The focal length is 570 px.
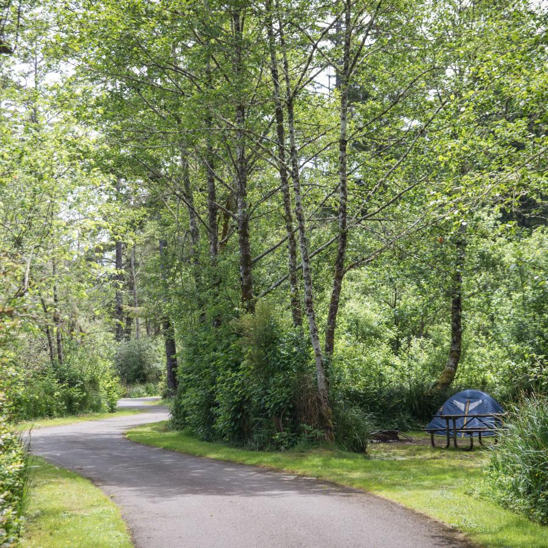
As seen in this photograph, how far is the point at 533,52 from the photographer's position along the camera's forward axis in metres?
12.0

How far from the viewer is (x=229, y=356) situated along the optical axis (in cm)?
1711

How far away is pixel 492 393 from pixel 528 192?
1105 centimetres

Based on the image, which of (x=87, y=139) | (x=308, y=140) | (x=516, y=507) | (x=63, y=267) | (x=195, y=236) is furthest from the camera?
(x=195, y=236)

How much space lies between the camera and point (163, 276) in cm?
2256

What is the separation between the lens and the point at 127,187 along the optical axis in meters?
33.8

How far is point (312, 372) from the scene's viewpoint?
573 inches

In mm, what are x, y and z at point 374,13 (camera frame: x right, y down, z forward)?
(2508, -6533, 14281)

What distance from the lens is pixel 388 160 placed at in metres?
16.8

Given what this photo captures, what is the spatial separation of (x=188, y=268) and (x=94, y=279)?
341 inches

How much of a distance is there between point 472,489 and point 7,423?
7140 mm

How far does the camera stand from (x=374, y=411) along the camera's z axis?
1970 centimetres

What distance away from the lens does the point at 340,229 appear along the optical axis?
14.5m

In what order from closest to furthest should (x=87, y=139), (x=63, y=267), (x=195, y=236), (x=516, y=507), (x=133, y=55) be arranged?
(x=516, y=507) < (x=63, y=267) < (x=87, y=139) < (x=133, y=55) < (x=195, y=236)

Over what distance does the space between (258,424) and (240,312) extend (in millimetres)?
3320

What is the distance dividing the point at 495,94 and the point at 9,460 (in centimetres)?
1459

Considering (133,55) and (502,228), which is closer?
(502,228)

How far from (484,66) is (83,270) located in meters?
8.18

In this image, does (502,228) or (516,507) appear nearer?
(516,507)

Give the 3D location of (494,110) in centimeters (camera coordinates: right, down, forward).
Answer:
(496, -367, 1281)

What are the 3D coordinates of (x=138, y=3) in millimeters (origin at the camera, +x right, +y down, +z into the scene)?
(-3571, -7133, 15031)

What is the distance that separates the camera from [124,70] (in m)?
16.6

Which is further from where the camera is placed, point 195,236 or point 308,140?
point 195,236
